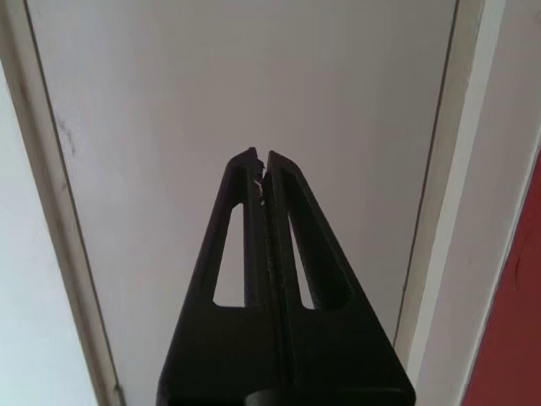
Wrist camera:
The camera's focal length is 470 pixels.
The range from the camera to point 17,226 is 628 mm.
The camera is separated from point 530,300 by 681 mm.
The distance from point 17,226 to point 530,300 is 715 mm.
Relative to the camera, point 63,289 sits at a depth of 692 mm.
The distance between the lens and point 48,114 is 582 mm.
The camera's distance to point 115,311 comes out to 764 mm.
distance from point 63,289 to point 279,99 is roughly 429 mm
Of point 279,99 and point 438,270, the camera is closer to point 279,99.
